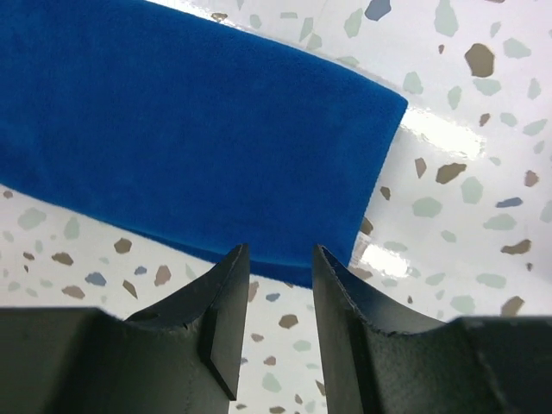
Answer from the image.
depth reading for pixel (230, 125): 227 mm
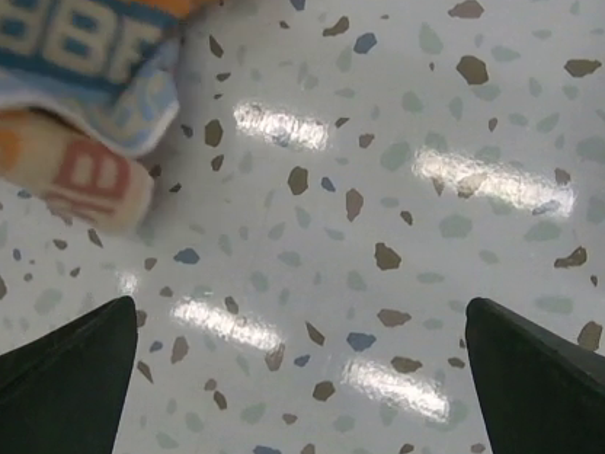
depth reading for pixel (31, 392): 91 mm
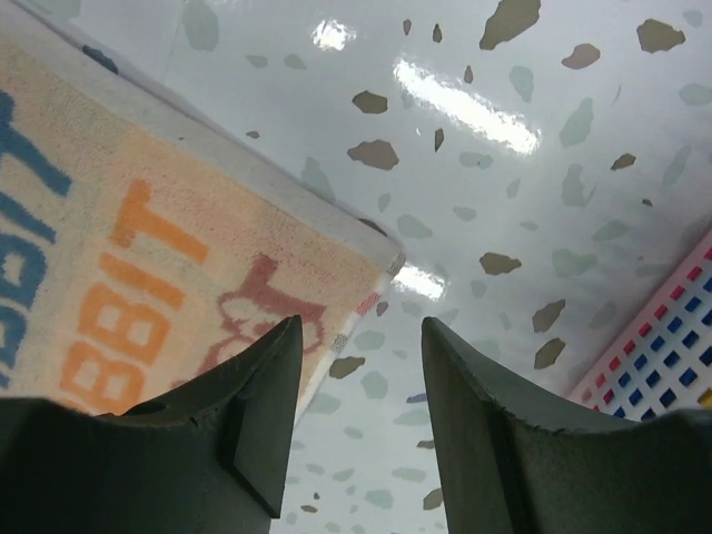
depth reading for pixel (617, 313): 217 mm
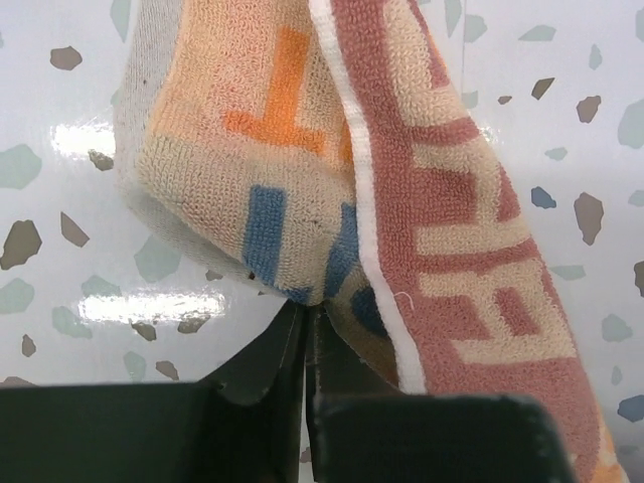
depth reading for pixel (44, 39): 132 mm
